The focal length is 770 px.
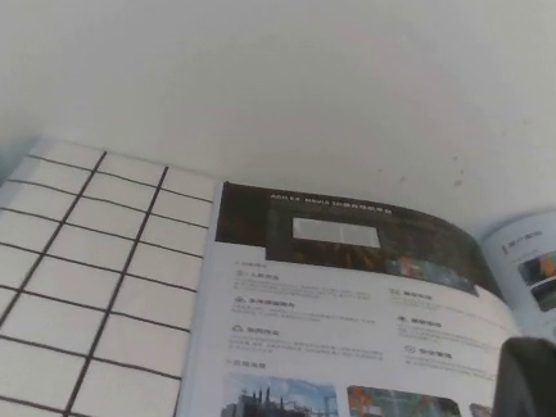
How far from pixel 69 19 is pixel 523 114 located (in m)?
0.333

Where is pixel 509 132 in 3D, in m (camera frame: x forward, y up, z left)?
(0.581, 0.056, -0.171)

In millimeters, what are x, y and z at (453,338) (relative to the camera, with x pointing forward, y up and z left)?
(468, -77, -105)

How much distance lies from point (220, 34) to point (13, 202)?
18.3cm

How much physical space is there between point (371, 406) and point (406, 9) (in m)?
0.273

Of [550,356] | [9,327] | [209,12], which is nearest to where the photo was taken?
[550,356]

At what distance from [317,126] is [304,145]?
1.9 centimetres

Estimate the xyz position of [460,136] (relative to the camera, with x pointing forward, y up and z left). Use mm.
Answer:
(585, 54, -136)

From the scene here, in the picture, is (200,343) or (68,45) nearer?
(200,343)

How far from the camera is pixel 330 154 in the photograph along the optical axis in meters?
0.598

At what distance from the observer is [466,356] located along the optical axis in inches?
17.93

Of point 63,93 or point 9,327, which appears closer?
point 9,327

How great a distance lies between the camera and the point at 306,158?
0.601 meters

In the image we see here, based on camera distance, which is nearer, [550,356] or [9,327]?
[550,356]

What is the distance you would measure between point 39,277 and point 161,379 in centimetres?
10.3

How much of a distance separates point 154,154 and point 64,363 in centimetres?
24.8

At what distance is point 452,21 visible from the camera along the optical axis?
535 millimetres

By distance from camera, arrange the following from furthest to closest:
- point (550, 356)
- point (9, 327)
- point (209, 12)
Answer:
point (209, 12)
point (9, 327)
point (550, 356)

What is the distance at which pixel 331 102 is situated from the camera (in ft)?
1.877

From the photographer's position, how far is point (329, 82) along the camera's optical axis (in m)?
0.563

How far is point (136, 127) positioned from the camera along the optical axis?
591 millimetres

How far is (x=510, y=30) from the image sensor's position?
0.537 m

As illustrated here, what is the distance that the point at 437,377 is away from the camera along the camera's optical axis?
0.430 meters
